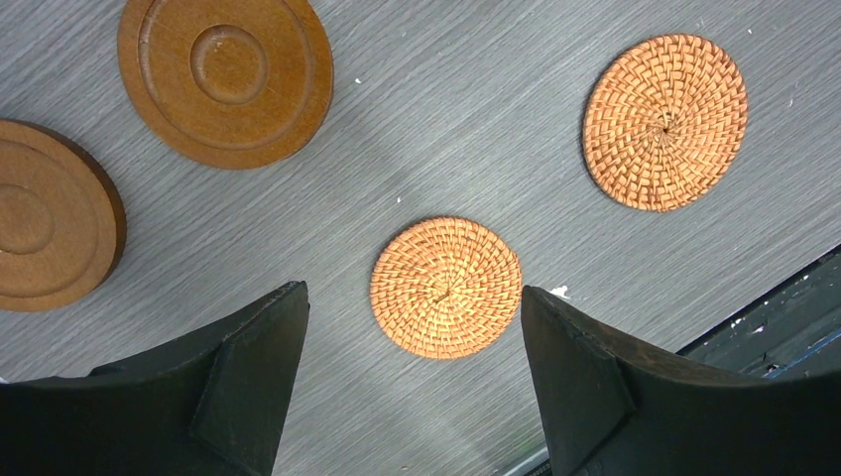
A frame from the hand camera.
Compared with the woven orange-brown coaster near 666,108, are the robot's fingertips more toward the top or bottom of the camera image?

bottom

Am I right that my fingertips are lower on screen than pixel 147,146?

yes

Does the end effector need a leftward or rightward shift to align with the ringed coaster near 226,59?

left

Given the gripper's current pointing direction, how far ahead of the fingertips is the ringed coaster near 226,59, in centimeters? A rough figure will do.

14 cm

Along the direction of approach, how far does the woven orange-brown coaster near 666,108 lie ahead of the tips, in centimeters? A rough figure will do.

15 cm

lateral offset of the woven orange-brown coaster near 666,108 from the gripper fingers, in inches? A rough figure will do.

6 in to the right

